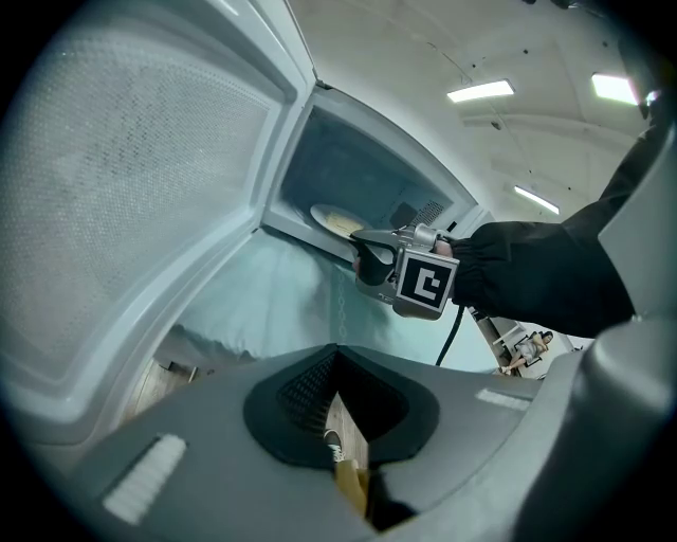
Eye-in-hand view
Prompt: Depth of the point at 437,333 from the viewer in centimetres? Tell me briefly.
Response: 32.4 cm from the camera.

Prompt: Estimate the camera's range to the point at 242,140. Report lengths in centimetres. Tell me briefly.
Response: Maybe 10.6 cm.

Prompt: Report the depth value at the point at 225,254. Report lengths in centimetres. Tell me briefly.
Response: 17.1 cm, roughly.

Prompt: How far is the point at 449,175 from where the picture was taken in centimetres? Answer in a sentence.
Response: Its depth is about 20.6 cm.

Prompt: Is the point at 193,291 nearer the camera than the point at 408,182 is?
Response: yes

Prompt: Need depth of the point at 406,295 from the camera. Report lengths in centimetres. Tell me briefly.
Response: About 16.2 cm.

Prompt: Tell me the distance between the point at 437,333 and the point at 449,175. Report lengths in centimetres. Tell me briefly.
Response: Somewhere around 33.3 cm.

